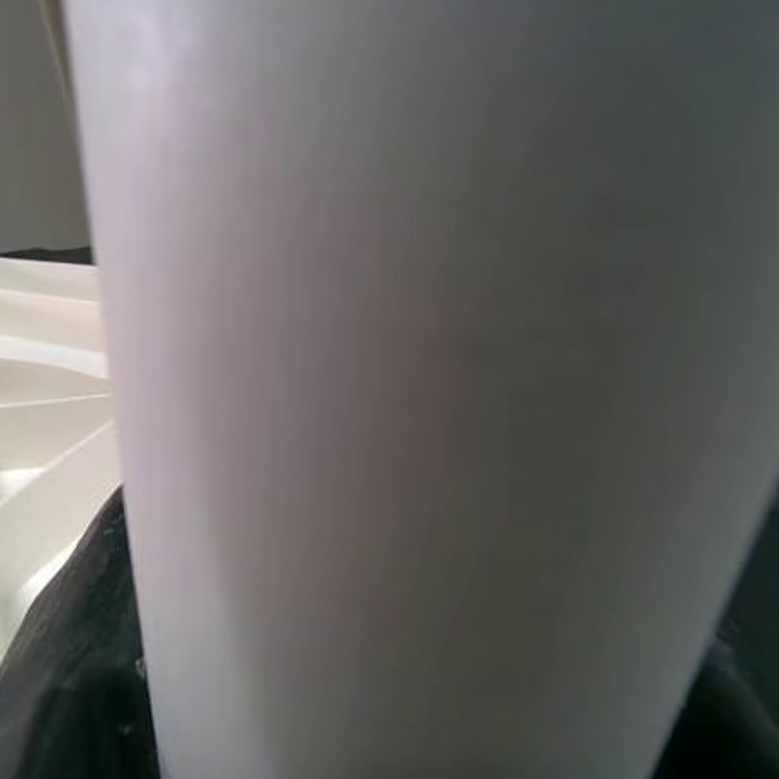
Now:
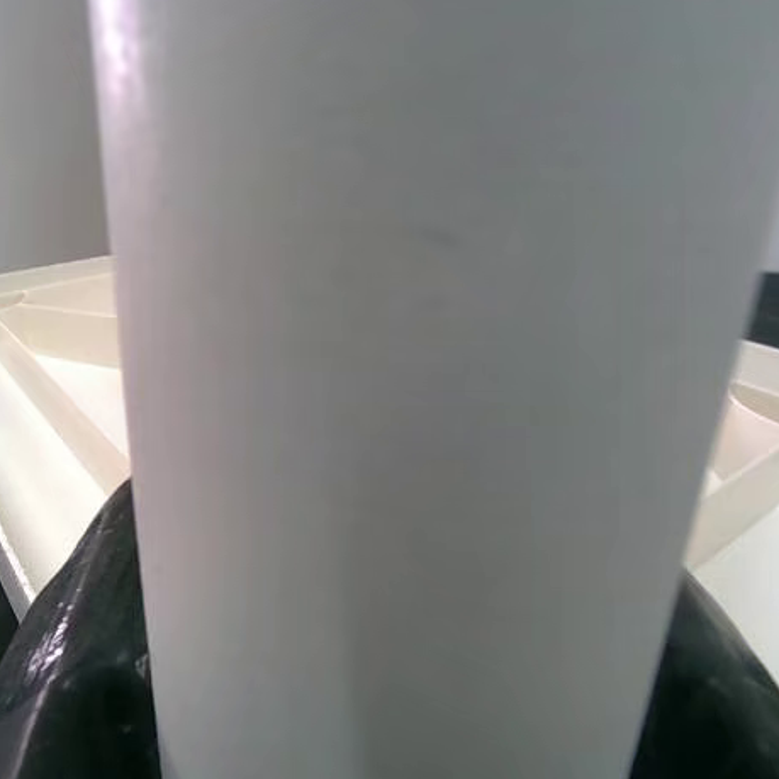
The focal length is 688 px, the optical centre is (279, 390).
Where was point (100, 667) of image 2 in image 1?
on the gripper
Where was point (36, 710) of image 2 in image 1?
on the gripper
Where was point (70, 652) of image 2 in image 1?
on the gripper
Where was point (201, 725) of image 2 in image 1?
out of view
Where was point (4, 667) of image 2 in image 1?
on the gripper
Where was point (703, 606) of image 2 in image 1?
on the gripper
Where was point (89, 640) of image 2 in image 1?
on the gripper
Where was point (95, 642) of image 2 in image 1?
on the gripper
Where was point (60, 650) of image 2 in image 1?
on the gripper
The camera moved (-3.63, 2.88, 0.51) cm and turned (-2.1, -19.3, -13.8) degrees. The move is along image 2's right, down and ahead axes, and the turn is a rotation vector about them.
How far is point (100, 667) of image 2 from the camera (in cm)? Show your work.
Match in image 1: it moves with the camera, so can't triangulate
Estimated depth: about 5.8 cm
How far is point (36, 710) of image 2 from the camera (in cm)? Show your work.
Match in image 1: it moves with the camera, so can't triangulate
Estimated depth: about 5.6 cm
